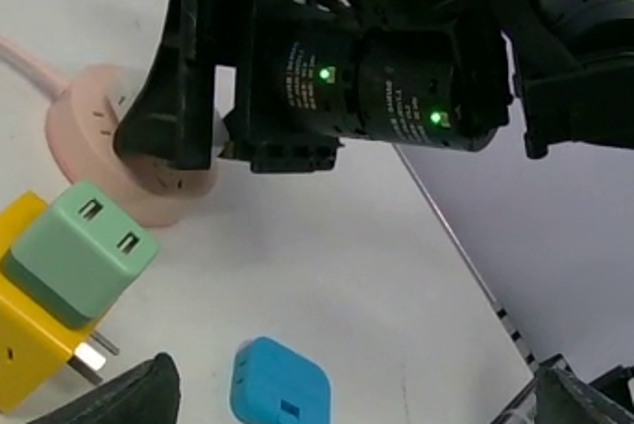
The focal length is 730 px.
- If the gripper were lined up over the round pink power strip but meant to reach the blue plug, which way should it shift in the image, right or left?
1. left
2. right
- 2.
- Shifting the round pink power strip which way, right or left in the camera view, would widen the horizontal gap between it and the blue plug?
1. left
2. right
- 1.
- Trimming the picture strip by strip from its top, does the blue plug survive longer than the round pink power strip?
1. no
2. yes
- 2.
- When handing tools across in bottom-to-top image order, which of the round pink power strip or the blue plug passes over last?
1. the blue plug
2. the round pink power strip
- 2.
